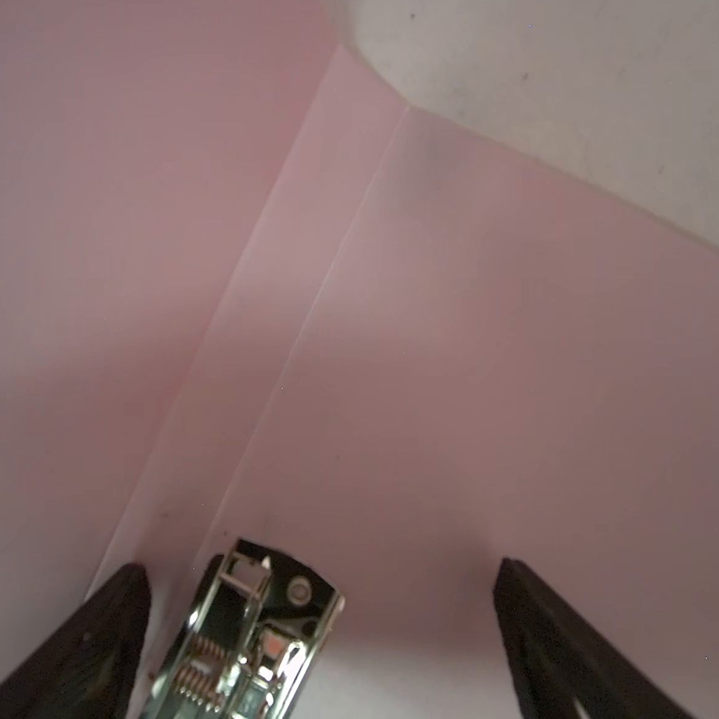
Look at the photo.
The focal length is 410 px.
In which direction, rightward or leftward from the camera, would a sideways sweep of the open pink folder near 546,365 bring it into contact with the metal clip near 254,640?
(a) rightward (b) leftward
(b)
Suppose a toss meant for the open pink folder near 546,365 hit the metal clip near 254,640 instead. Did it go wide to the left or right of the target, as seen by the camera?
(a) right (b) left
(b)
